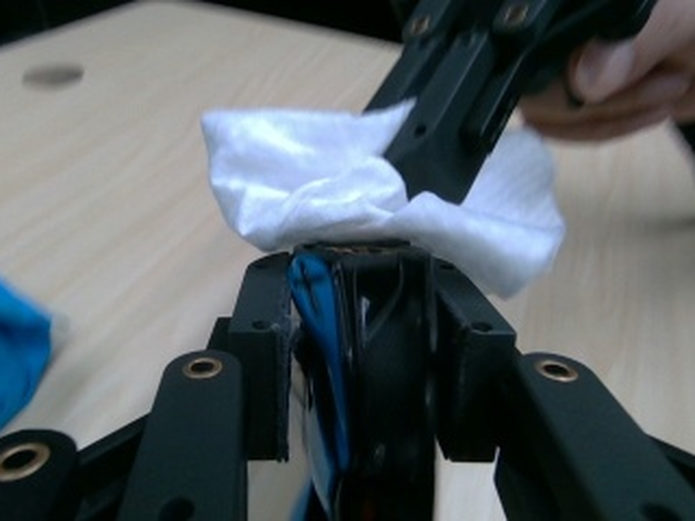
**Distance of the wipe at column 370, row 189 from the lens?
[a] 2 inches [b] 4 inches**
[b]

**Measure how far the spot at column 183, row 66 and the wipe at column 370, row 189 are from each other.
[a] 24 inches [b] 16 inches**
[b]

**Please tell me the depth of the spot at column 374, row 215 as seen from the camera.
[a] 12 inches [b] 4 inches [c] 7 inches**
[b]

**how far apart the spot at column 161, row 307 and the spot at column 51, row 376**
2 inches

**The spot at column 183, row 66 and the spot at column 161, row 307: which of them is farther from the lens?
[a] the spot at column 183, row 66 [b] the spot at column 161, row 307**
[a]

